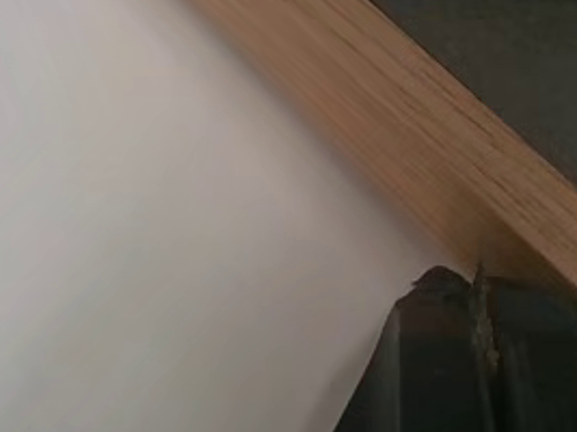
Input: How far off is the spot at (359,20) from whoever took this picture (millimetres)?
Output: 96
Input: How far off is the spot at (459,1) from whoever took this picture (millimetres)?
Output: 105
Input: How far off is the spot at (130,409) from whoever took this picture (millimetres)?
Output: 110
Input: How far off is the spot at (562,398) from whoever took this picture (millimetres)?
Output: 65
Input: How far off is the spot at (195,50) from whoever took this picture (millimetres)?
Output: 135
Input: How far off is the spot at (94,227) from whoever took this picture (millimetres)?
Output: 123
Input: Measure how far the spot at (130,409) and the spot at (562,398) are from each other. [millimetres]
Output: 62
